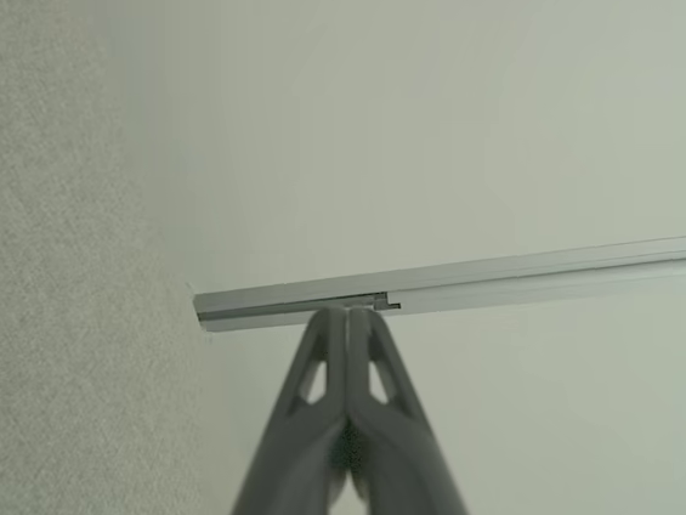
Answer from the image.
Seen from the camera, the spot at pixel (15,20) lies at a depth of 0.274m.
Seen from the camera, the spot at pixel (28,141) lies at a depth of 0.267m.
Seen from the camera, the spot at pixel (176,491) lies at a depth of 0.354m.
